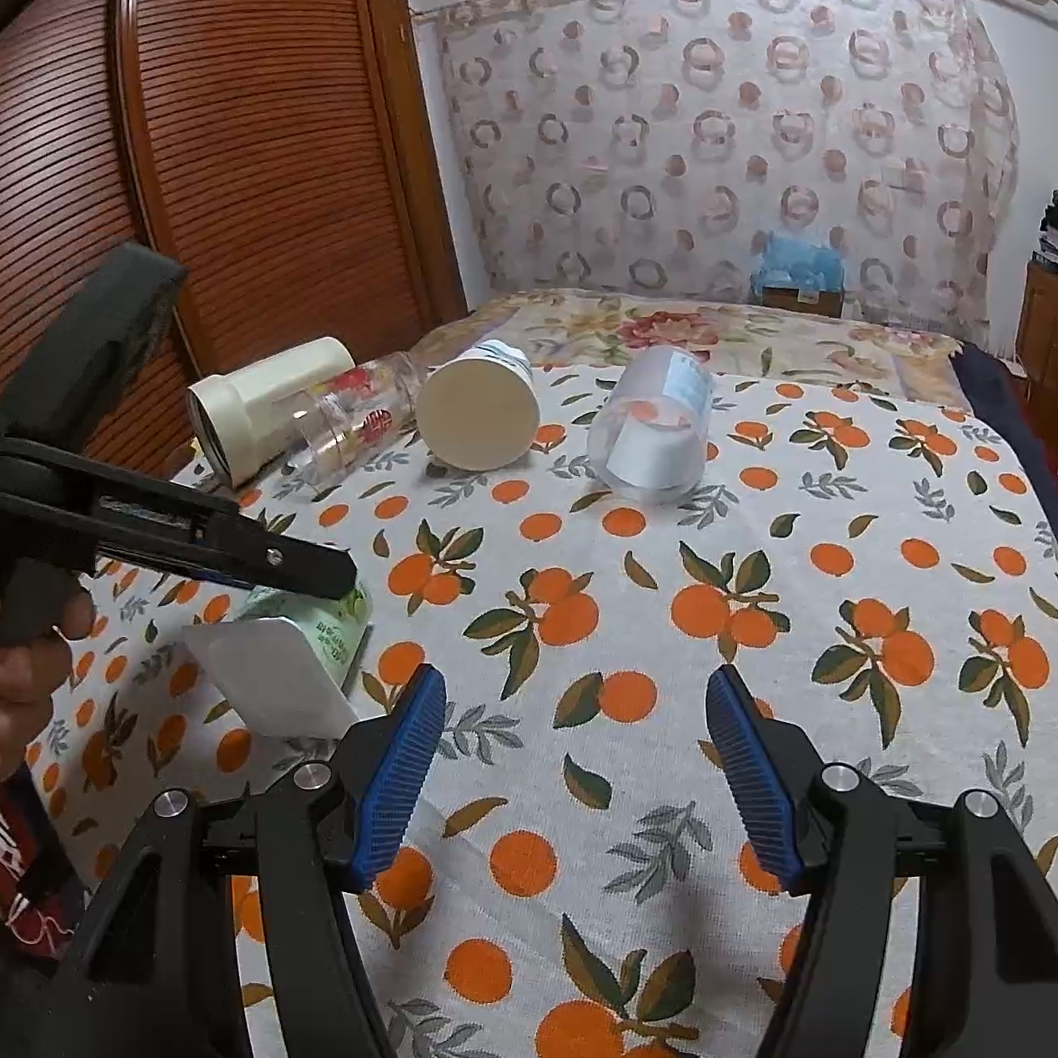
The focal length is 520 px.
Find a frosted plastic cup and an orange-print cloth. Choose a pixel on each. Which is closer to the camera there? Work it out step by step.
Frosted plastic cup: at (650, 434), depth ≈ 23.8 cm
Orange-print cloth: at (576, 901), depth ≈ 12.7 cm
Depths: 12.7 < 23.8
Closer to the camera: orange-print cloth
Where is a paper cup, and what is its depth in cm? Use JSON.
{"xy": [478, 412], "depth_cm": 28.1}
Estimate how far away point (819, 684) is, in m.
0.170
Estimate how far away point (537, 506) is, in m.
0.269
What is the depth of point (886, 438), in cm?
28.0
